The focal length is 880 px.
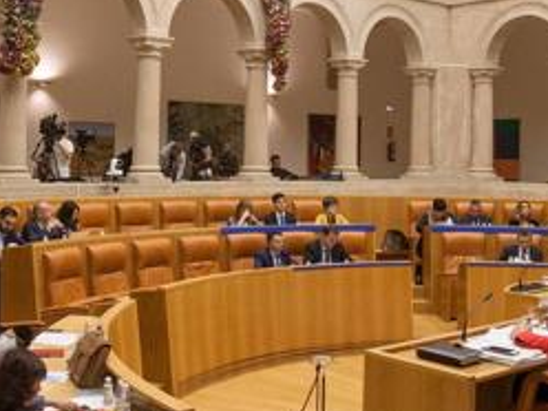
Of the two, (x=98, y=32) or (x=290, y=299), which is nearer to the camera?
(x=290, y=299)

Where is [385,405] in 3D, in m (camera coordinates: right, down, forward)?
(0.54, 0.98, 4.46)

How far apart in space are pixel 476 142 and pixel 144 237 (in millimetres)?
11237

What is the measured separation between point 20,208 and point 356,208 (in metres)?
6.87

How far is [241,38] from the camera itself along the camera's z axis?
52.8ft

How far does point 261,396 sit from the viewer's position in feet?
25.7

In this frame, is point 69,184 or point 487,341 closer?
point 487,341

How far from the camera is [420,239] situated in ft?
44.7

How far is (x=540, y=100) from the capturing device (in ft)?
74.6

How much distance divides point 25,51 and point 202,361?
21.0 feet

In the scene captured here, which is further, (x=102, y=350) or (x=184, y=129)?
(x=184, y=129)

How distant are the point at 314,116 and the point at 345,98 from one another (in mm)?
4237

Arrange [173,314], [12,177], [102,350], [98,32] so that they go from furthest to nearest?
1. [98,32]
2. [12,177]
3. [173,314]
4. [102,350]

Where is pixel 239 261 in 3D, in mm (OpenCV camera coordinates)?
(-419, 667, 10466)

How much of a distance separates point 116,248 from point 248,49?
24.9 feet

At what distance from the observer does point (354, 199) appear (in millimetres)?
16416

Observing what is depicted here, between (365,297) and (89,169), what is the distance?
9.10 m

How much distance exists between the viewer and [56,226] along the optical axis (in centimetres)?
1043

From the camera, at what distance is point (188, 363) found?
7606 millimetres

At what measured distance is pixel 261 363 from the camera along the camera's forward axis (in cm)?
879

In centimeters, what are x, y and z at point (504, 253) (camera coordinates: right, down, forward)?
(285, 59, 1154)

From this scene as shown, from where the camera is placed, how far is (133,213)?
13.0m

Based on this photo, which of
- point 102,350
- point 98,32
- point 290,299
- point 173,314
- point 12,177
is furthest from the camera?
point 98,32
